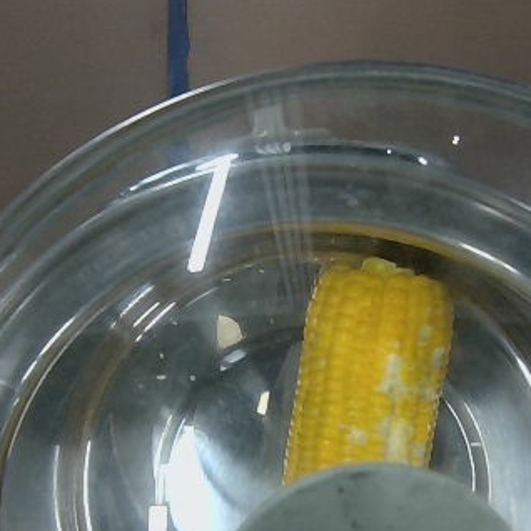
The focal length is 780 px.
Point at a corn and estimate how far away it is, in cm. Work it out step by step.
Pixel: (378, 319)
Endpoints: (302, 367), (440, 386)
Apparent size = sqrt((440 - 302)**2 + (386 - 367)**2) = 139 px
Physical size ~ 4.8 cm
Depth = focal length * physical size / apparent size = 780 * 4.8 / 139 = 26.9 cm
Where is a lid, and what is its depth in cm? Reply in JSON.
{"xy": [80, 436], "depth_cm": 25.5}
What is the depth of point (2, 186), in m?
0.344
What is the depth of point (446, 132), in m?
0.196
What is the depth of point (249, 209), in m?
0.213
